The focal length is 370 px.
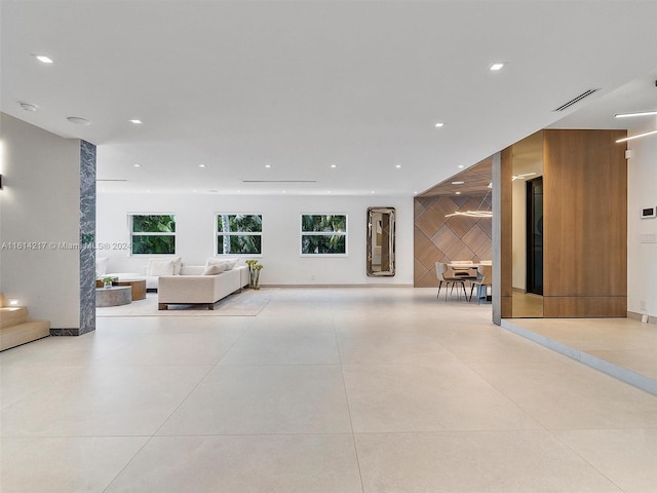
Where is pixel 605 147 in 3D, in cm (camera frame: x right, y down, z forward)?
(431, -154, 573)

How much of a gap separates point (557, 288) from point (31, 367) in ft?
22.8

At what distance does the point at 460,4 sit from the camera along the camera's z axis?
2.18m

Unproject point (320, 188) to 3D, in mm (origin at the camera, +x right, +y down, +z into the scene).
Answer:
(-200, -1509, 9570)

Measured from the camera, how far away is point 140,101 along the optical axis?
12.1 ft

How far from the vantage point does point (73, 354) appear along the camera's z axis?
167 inches

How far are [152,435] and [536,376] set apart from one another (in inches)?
131

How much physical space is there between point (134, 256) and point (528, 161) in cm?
1033

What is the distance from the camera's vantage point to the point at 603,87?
3.33 m

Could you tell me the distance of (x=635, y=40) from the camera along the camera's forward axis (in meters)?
2.54

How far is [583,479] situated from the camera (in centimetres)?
193

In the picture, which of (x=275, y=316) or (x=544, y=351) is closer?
(x=544, y=351)

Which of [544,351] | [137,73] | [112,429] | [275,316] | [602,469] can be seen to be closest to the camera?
[602,469]

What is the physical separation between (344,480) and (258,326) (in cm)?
405

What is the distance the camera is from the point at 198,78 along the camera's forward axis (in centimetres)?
318

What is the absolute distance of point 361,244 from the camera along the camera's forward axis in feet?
36.7

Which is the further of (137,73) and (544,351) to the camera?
(544,351)

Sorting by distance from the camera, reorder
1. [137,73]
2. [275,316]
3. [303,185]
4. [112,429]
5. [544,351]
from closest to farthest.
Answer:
[112,429] < [137,73] < [544,351] < [275,316] < [303,185]

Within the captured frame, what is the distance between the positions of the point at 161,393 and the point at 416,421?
2.08 meters

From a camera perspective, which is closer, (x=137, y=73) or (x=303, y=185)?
(x=137, y=73)

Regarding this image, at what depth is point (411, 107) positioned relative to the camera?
383cm

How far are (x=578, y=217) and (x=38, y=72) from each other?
6.92m

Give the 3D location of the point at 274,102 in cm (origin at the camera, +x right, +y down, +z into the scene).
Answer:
(-54, -145, 370)
